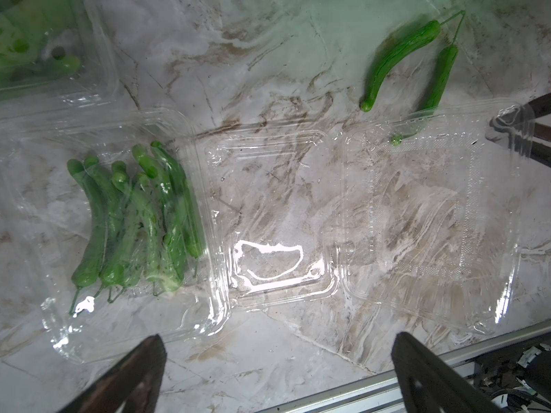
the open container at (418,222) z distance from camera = 0.28 m
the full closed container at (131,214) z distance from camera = 0.20 m
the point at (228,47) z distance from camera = 0.22 m
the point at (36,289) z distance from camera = 0.23 m
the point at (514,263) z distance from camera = 0.32 m
